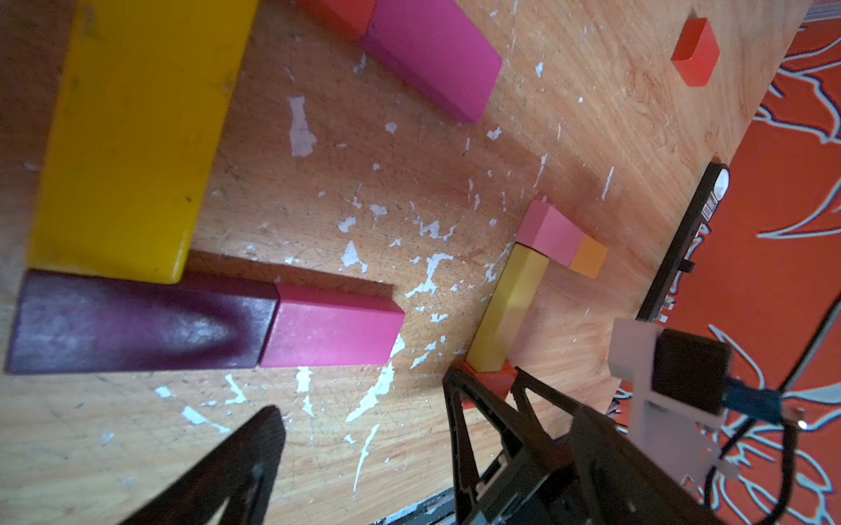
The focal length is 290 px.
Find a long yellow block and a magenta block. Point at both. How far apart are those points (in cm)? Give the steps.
Long yellow block: pixel (131, 137), depth ≈ 7.3 cm
Magenta block: pixel (330, 327), depth ≈ 12.4 cm
Difference across the image ≈ 6.5 cm
Depth difference = 12.4 − 7.3 = 5.1 cm
Distance = √(difference across the image² + depth difference²) = √(6.5² + 5.1²) = 8.3 cm
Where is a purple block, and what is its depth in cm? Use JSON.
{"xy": [131, 323], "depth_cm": 8.5}
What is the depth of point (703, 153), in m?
0.381
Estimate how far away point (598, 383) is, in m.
0.444
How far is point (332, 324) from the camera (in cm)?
12.4
